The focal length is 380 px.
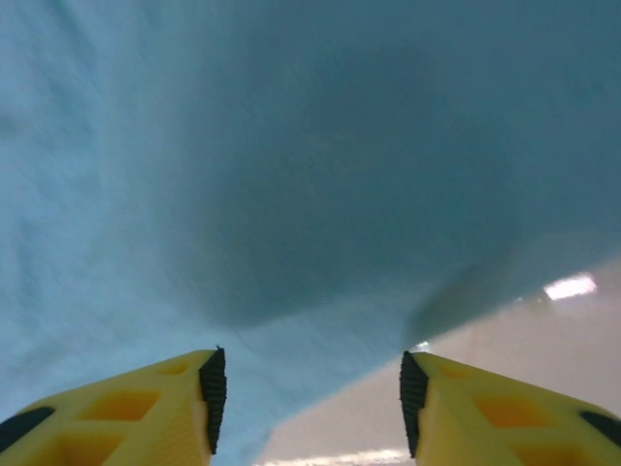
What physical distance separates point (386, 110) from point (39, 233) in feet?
0.417

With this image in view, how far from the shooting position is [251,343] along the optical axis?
128mm

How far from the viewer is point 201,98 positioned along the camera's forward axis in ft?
0.340

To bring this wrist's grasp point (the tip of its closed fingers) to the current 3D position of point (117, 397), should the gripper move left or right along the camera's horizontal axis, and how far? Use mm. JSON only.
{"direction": "left", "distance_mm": 37}

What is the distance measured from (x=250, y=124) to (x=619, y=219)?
0.307 ft

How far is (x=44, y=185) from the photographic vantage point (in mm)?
128

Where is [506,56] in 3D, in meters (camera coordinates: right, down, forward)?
(0.043, -0.039, 0.083)

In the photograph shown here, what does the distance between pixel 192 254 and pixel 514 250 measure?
0.094 metres

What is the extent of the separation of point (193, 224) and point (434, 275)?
0.239 ft

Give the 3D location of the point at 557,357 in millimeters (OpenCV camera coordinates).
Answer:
(69, 34, 104)

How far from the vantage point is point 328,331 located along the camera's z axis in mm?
119

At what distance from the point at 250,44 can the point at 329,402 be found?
11.3 cm

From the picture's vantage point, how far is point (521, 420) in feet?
0.222

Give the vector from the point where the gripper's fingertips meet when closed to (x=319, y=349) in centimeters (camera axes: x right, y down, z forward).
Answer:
(0.2, 0.4, 2.9)

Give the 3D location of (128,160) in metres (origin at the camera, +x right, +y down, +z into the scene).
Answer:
(-0.055, -0.022, 0.116)

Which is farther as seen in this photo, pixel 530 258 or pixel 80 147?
pixel 80 147

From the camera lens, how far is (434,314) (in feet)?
0.358

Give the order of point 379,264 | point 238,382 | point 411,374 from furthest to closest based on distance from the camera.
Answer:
1. point 238,382
2. point 379,264
3. point 411,374

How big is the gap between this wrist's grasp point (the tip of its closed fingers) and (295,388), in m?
0.042

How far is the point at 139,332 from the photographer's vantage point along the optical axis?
140 millimetres

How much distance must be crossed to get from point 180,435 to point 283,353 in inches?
2.46

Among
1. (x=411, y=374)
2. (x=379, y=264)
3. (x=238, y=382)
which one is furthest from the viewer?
(x=238, y=382)

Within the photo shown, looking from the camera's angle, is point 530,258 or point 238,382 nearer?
point 530,258

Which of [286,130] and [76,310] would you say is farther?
[76,310]

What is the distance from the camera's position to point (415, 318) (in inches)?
4.36

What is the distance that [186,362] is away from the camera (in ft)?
0.271

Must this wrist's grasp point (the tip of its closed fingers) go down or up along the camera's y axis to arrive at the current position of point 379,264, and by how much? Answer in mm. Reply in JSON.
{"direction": "up", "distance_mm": 25}
